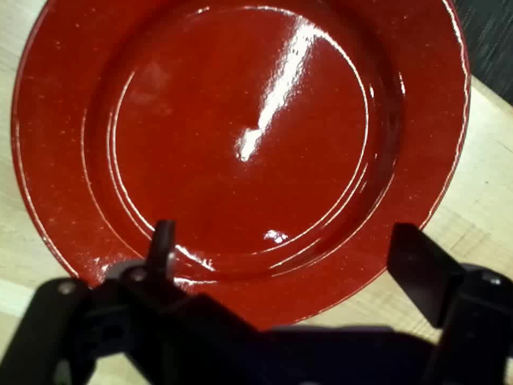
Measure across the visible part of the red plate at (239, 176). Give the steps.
Real size ≈ 24.6 cm
Opposite edges: (14, 163), (457, 163)
Size in pixels = 457 - 14 = 443 px
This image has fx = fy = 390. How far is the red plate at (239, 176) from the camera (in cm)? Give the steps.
Depth = focal length · real size / size in pixels = 390 · 24.6 / 443 = 21.7 cm
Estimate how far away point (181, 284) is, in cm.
25.5
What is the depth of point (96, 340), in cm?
11.0
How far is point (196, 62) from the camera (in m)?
0.210
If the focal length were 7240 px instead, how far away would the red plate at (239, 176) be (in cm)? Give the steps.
Depth = focal length · real size / size in pixels = 7240 · 24.6 / 443 = 402.0 cm
